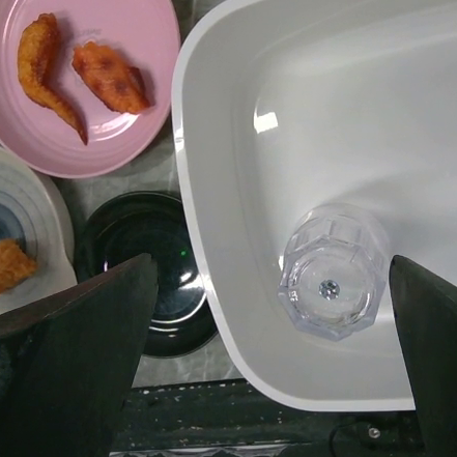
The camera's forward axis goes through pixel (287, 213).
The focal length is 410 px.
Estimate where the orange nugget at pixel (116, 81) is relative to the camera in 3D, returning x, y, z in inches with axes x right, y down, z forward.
(-5.4, -4.2, 12.8)
